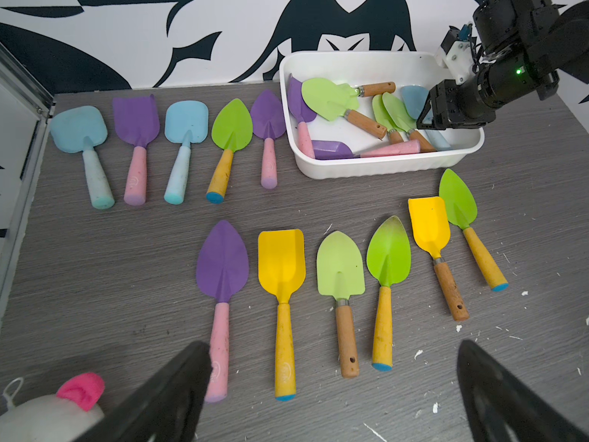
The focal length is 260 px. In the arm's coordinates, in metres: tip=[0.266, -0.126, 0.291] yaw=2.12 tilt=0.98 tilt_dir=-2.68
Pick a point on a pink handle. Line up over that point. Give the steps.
Pink handle: at (219, 333)
Spot straight below the gripper: (302, 363)
Gap right in the image ≈ -0.105 m
Gap up in the image ≈ 0.031 m
Image right, in the arm's axes = (cos(yaw), sin(yaw)) = (cos(2.12), sin(2.12)) = (-0.522, 0.853)
Image up, in the arm's axes = (-sin(yaw), cos(yaw)) = (-0.853, -0.522)
Move = gap right × image right + gap up × image up = -0.105 × (-0.522, 0.853) + 0.031 × (-0.853, -0.522) = (0.028, -0.106) m
Goal = tip + move = (0.266, -0.126) + (0.028, -0.106) = (0.294, -0.232) m
Length of the move = √(0.028² + (-0.106)²) = 0.110 m
Lined up already (within 0.02 m)? 0.110 ≥ 0.02, so no
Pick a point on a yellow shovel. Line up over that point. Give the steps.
Yellow shovel: at (280, 244)
Spot straight below the gripper: (302, 363)
Gap right in the image ≈ -0.039 m
Gap up in the image ≈ 0.145 m
Image right, in the arm's axes = (cos(yaw), sin(yaw)) = (cos(2.12), sin(2.12)) = (-0.522, 0.853)
Image up, in the arm's axes = (-sin(yaw), cos(yaw)) = (-0.853, -0.522)
Move = gap right × image right + gap up × image up = -0.039 × (-0.522, 0.853) + 0.145 × (-0.853, -0.522) = (-0.103, -0.109) m
Goal = tip + move = (0.266, -0.126) + (-0.103, -0.109) = (0.163, -0.235) m
Length of the move = √((-0.103)² + (-0.109)²) = 0.150 m
Lined up already (within 0.02 m)? 0.150 ≥ 0.02, so no
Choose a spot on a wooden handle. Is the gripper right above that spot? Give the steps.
Wooden handle: at (453, 298)
Spot straight below the gripper: (302, 363)
Gap right in the image ≈ 0.215 m
Gap up in the image ≈ 0.077 m
Image right, in the arm's axes = (cos(yaw), sin(yaw)) = (cos(2.12), sin(2.12)) = (-0.522, 0.853)
Image up, in the arm's axes = (-sin(yaw), cos(yaw)) = (-0.853, -0.522)
Move = gap right × image right + gap up × image up = 0.215 × (-0.522, 0.853) + 0.077 × (-0.853, -0.522) = (-0.178, 0.143) m
Goal = tip + move = (0.266, -0.126) + (-0.178, 0.143) = (0.088, 0.017) m
Length of the move = √((-0.178)² + 0.143²) = 0.228 m
Lined up (within 0.02 m)? 0.228 ≥ 0.02, so no
